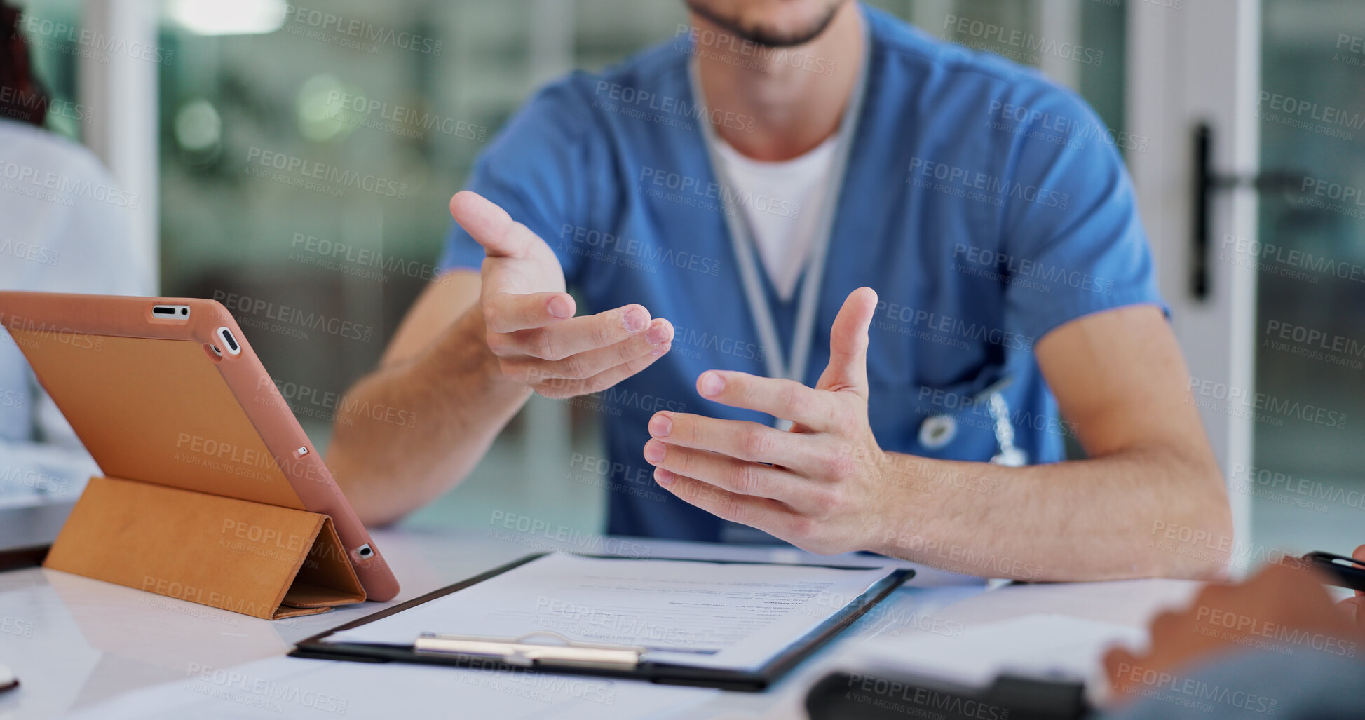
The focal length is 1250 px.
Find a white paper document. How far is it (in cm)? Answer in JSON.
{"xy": [641, 607], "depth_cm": 69.3}
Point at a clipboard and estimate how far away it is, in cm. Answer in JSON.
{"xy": [585, 650], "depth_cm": 60.5}
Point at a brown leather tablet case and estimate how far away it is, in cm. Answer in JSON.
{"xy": [207, 548], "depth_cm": 74.1}
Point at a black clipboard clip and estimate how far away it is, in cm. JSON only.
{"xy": [533, 650], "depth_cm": 60.9}
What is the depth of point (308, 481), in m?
0.691
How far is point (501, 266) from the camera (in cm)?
83.7
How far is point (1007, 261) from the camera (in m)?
1.092
